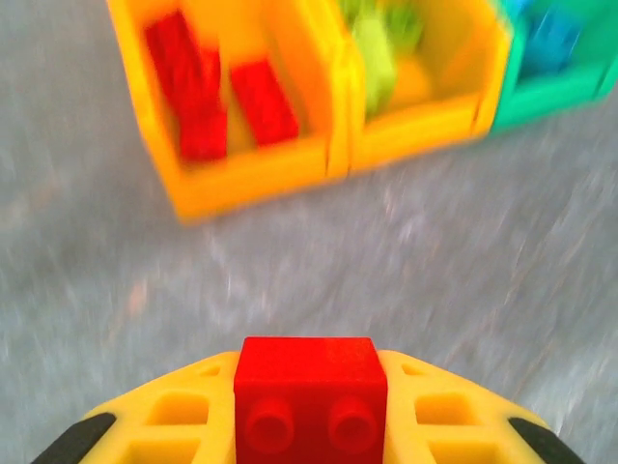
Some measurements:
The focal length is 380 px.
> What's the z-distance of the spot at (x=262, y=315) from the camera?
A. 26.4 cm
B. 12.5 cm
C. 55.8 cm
A
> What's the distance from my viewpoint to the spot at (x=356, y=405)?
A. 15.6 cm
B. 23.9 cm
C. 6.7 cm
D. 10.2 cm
C
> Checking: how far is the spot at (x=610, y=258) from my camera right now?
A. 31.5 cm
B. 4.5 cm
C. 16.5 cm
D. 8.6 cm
A
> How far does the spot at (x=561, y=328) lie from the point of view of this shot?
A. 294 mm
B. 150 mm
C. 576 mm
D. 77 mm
A
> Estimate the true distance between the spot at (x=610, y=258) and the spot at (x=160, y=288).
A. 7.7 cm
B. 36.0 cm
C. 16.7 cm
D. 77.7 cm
B
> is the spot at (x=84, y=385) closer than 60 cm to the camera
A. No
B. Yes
B
